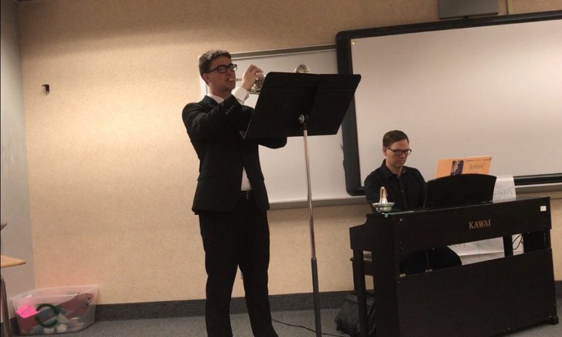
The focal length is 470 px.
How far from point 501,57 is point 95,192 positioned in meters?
3.32

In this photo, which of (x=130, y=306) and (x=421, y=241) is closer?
(x=421, y=241)

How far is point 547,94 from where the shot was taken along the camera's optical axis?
138 inches

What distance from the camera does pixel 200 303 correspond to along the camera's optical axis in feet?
11.9

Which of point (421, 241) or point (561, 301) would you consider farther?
point (561, 301)

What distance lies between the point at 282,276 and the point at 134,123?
5.53 feet

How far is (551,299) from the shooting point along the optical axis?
2.74 meters

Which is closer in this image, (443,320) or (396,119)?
(443,320)

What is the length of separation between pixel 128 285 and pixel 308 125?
2.38 metres

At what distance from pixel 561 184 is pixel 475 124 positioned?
77 cm

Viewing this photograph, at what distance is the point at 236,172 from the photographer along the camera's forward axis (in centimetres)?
207

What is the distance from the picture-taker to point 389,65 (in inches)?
140

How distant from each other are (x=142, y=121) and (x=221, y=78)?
176cm

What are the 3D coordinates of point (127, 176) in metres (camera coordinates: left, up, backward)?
(1.23, -0.06, -3.72)

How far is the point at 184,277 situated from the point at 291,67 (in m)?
1.84

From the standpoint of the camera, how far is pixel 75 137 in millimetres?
3764

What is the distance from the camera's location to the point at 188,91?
12.2ft

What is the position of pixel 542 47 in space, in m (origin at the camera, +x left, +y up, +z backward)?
(-1.96, 0.91, -3.51)

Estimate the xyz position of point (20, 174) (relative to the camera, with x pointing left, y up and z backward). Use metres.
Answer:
(1.82, -0.04, -3.26)

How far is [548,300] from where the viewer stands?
2736 millimetres

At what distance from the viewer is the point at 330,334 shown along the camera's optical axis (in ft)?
9.48
